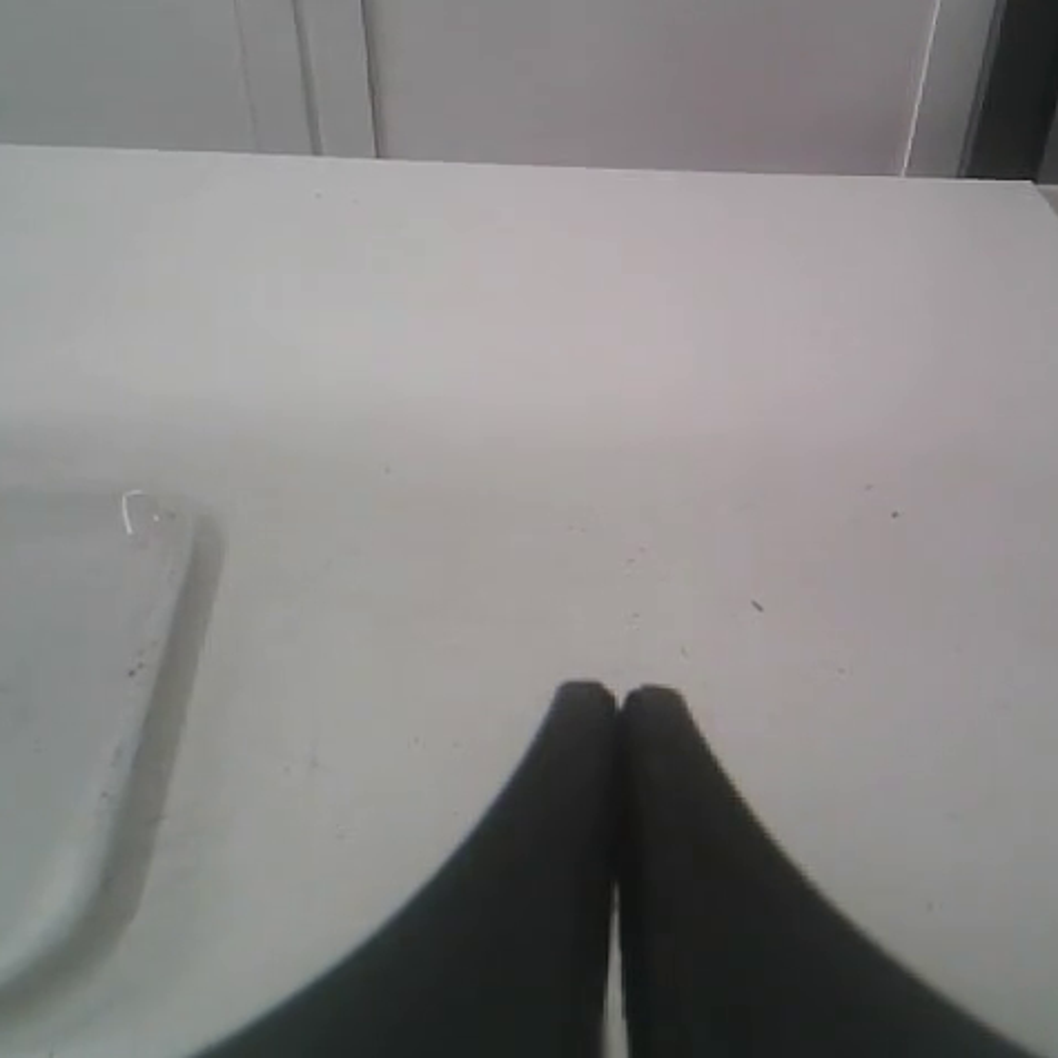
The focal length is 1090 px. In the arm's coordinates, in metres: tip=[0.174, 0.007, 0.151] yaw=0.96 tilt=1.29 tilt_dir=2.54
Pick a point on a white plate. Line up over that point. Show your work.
White plate: at (38, 591)
Spot straight below the gripper: below the picture
Error right in the picture: about -0.191 m
Error up in the picture: about 0.195 m
Picture right, in the arm's axes = (cos(yaw), sin(yaw)) = (cos(0.96), sin(0.96)) = (0.574, 0.819)
Picture up, in the arm's axes = (-sin(yaw), cos(yaw)) = (-0.819, 0.574)
Move = error right * picture right + error up * picture up = -0.191 * (0.574, 0.819) + 0.195 * (-0.819, 0.574) = (-0.269, -0.044) m
New position = tip + move = (0.174, 0.007) + (-0.269, -0.044) = (-0.095, -0.037) m
Length of the move = sqrt((-0.269)^2 + (-0.044)^2) = 0.273 m
Already lined up (within 0.02 m)? 0.273 >= 0.02, so no
